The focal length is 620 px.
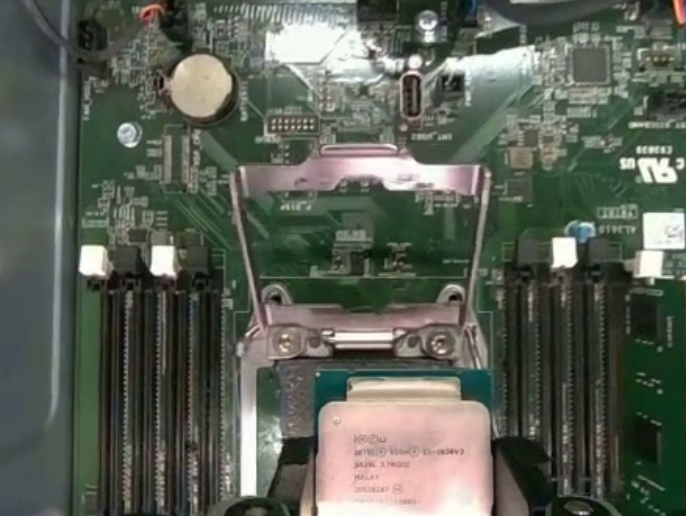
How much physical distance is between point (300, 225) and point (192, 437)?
7.3cm

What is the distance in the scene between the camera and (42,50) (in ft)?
0.592

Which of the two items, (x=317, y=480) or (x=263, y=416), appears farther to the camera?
(x=263, y=416)

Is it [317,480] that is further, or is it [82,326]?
[82,326]

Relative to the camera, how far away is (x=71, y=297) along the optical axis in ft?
0.641

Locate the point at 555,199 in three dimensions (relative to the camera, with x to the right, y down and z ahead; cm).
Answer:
(6.7, -1.8, 19.1)

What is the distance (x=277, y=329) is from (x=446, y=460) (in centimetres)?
6.4

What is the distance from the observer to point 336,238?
7.64 inches

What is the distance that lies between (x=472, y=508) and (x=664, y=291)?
76 mm

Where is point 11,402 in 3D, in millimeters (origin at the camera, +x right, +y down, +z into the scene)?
(-89, 39, 171)

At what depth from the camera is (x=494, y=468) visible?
15.4cm

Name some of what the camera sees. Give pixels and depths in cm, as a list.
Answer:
- cpu [407,491]: 15.5 cm

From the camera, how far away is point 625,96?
0.190 metres

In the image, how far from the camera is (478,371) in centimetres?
16.3

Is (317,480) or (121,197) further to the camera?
(121,197)

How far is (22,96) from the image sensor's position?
0.171m

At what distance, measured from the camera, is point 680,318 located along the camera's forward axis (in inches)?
6.23
